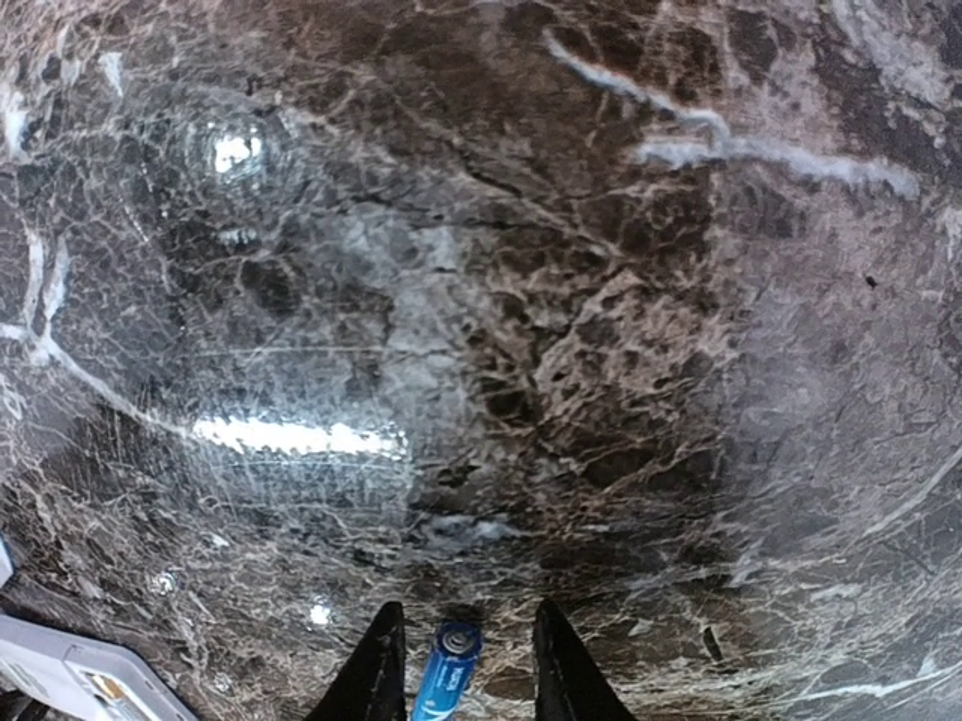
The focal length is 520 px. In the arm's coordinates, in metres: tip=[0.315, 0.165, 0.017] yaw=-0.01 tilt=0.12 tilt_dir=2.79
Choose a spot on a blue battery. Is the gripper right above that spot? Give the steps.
Blue battery: at (456, 652)
Where the gripper would land: (471, 603)
Gap right in the picture ≈ -0.003 m
Gap up in the picture ≈ -0.008 m
Picture right, in the arm's axes = (cos(yaw), sin(yaw)) = (cos(-0.01), sin(-0.01)) = (1.000, -0.010)
Picture up, in the arm's axes = (-sin(yaw), cos(yaw)) = (0.010, 1.000)
Move = gap right × picture right + gap up × picture up = -0.003 × (1.000, -0.010) + (-0.008) × (0.010, 1.000) = (-0.003, -0.008) m
New position = tip + move = (0.315, 0.165) + (-0.003, -0.008) = (0.312, 0.157) m
Length of the move = √((-0.003)² + (-0.008)²) = 0.009 m
Lined up (within 0.02 m)? 0.009 < 0.02, so yes
